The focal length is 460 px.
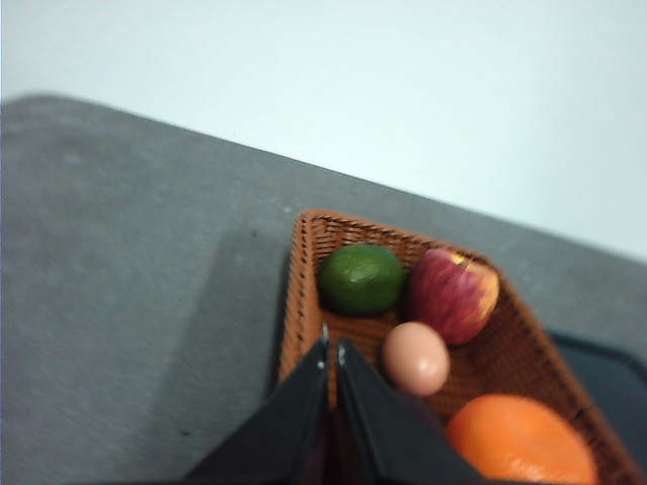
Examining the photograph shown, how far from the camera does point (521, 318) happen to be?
36.4 cm

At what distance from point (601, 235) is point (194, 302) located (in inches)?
29.45

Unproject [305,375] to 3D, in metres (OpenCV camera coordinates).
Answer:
(-0.007, 0.030, 0.103)

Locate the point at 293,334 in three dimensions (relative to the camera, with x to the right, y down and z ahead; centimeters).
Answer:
(-2.3, 5.1, 25.1)

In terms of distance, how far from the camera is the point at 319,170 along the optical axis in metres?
0.730

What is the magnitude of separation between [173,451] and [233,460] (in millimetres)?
197

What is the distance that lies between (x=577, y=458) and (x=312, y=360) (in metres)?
0.187

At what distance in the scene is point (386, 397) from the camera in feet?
0.303

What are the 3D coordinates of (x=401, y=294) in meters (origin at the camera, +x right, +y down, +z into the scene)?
(0.055, 0.044, 0.383)

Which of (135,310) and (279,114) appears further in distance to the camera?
(279,114)

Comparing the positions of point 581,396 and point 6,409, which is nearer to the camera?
point 6,409

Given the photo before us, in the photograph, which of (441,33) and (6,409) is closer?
(6,409)

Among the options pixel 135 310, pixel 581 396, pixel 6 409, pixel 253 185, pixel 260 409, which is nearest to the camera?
pixel 260 409

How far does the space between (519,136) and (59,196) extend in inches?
24.82

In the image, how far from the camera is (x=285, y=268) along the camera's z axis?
0.435 meters

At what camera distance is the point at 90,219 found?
40.6 cm

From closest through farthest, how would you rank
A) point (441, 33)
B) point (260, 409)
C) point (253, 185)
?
point (260, 409)
point (253, 185)
point (441, 33)

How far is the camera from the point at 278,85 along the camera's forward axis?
67.5cm

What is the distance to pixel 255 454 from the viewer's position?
7.4 centimetres

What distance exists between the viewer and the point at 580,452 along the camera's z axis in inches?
9.12

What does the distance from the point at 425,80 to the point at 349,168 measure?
17.4 centimetres

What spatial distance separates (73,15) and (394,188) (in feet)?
1.713

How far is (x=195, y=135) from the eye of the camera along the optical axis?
691mm
